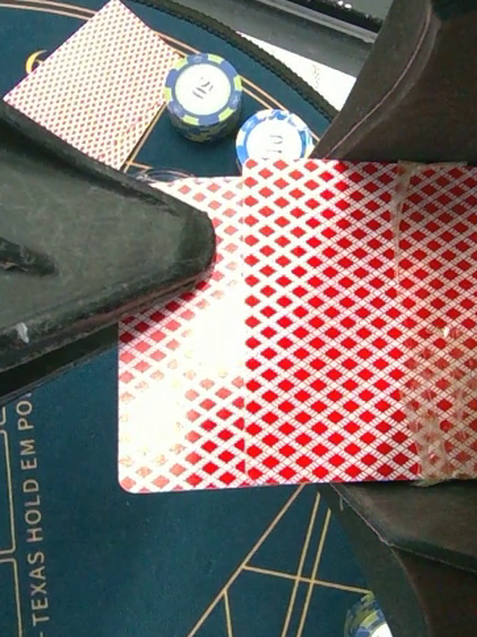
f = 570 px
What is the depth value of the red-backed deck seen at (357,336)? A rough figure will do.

11 centimeters

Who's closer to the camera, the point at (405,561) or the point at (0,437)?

The point at (405,561)

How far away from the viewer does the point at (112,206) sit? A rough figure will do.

10 centimeters

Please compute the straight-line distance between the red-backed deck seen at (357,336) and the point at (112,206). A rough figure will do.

5 centimeters

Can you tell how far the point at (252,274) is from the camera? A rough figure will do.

11 centimeters

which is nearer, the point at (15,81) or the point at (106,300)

The point at (106,300)

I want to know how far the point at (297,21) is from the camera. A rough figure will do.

33 centimeters

